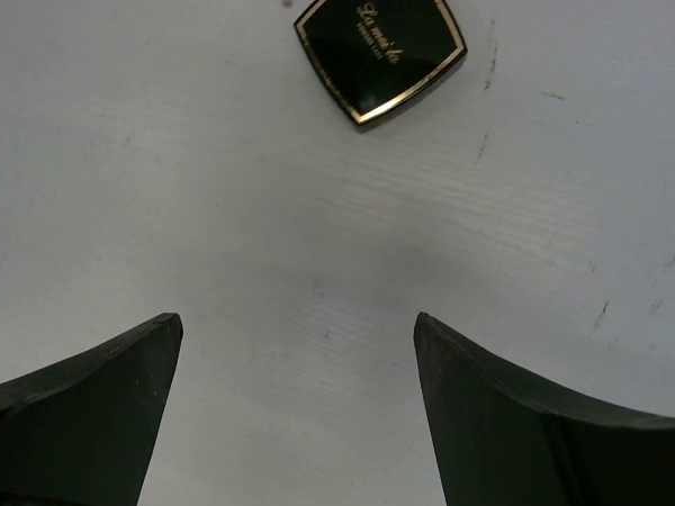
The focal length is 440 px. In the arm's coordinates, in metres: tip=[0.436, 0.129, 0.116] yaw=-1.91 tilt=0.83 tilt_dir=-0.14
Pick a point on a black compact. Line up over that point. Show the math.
Black compact: at (378, 51)
Spot straight below the gripper: (341, 293)
Gap right in the picture ≈ 0.021 m
Gap up in the picture ≈ 0.119 m
Picture right, in the arm's axes = (cos(yaw), sin(yaw)) = (cos(-1.91), sin(-1.91)) = (-0.333, -0.943)
Picture up, in the arm's axes = (-sin(yaw), cos(yaw)) = (0.943, -0.333)
Move = gap right × picture right + gap up × picture up = 0.021 × (-0.333, -0.943) + 0.119 × (0.943, -0.333) = (0.105, -0.059) m
New position = tip + move = (0.436, 0.129) + (0.105, -0.059) = (0.541, 0.070) m
Distance to move = √(0.105² + (-0.059)²) = 0.120 m
Lined up to begin with (within 0.02 m)? 0.120 ≥ 0.02, so no
